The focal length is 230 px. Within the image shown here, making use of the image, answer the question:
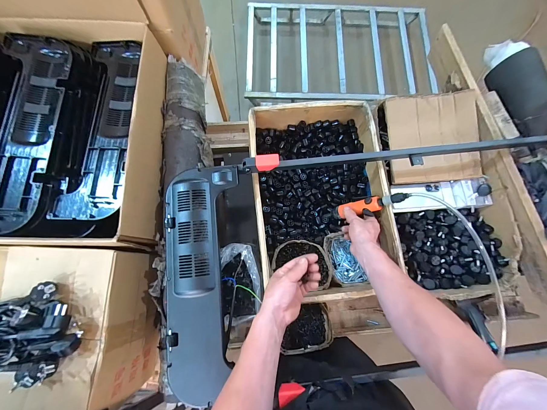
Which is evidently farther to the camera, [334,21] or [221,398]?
[334,21]

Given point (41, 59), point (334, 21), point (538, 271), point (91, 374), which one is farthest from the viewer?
point (334, 21)

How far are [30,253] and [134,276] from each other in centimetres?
19.8

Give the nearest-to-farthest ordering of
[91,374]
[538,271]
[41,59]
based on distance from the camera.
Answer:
[91,374] < [41,59] < [538,271]

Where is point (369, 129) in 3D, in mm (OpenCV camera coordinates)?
(267, -210, 641)

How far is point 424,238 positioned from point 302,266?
42.6 cm

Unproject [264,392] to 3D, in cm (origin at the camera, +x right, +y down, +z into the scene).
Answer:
(-1.4, 29.7, 36.7)

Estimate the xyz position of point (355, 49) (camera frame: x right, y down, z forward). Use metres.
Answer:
(0.612, -1.156, 1.716)

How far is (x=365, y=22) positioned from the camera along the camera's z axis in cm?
172.9

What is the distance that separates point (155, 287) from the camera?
1.725ft

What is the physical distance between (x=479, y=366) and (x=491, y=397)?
0.077 m

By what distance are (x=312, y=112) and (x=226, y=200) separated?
43.7cm

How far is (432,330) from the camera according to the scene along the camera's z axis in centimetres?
36.6

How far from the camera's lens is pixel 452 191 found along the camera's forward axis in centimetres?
70.7

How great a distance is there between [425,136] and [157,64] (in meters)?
0.787

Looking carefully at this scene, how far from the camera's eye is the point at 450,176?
0.682 metres

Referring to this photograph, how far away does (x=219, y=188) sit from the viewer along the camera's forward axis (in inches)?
20.80

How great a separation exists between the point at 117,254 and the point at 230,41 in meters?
1.855

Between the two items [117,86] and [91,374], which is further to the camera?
[117,86]

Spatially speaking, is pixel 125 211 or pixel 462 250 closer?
pixel 125 211

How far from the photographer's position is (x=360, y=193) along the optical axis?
702mm

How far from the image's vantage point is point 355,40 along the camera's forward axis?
1734 mm

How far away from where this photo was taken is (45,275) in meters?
0.470
